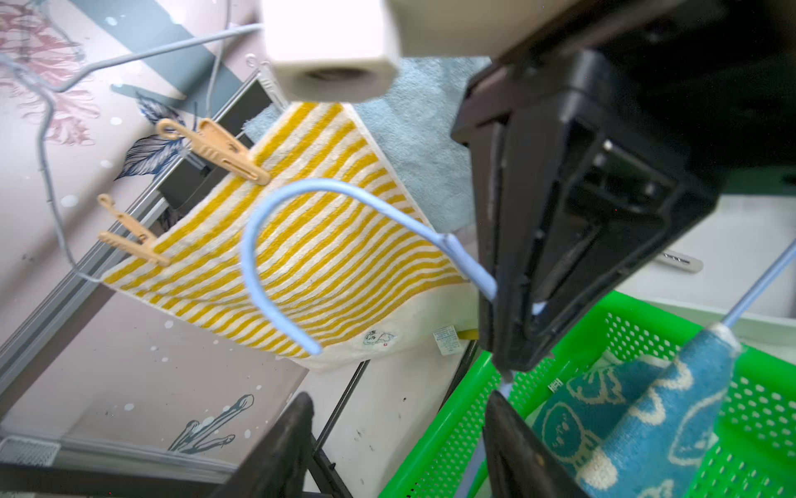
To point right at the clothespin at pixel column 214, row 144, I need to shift 13.1 centimeters to the left and 5.7 centimeters up.
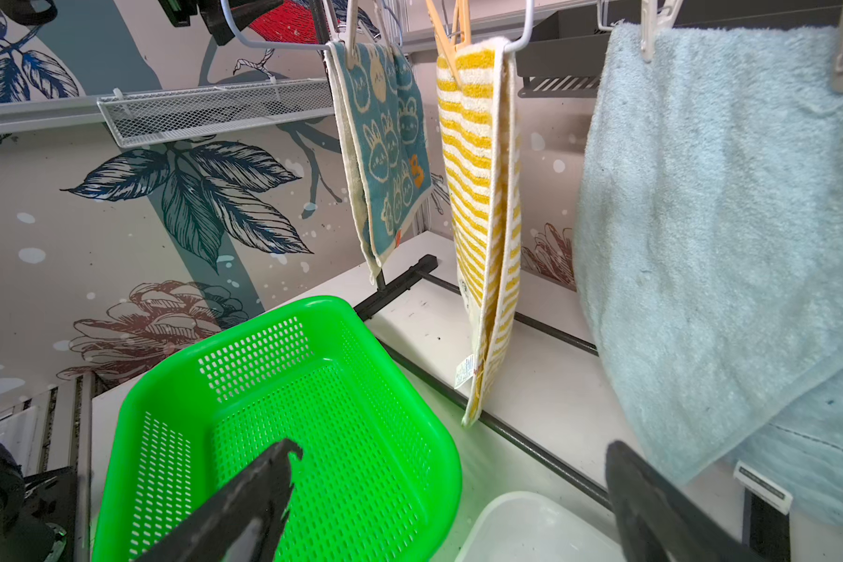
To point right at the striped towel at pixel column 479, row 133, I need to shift 2.1 centimeters to the right and 7.3 centimeters up.
